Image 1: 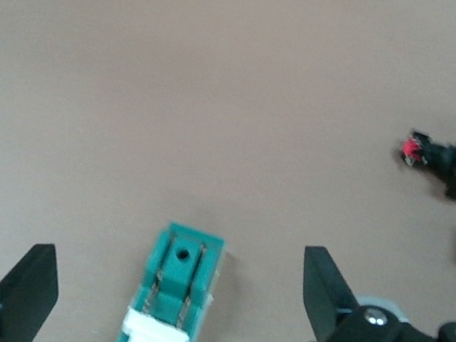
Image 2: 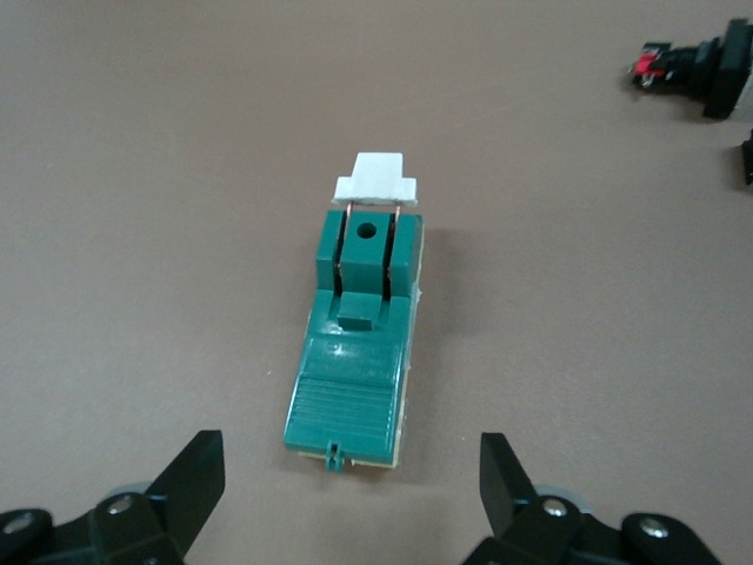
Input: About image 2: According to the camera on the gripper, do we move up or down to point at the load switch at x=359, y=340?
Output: Up
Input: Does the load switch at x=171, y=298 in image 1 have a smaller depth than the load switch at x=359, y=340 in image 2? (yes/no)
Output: No
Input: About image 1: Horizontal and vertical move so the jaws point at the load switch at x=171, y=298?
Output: 1.3 centimetres to the left, 6.7 centimetres down
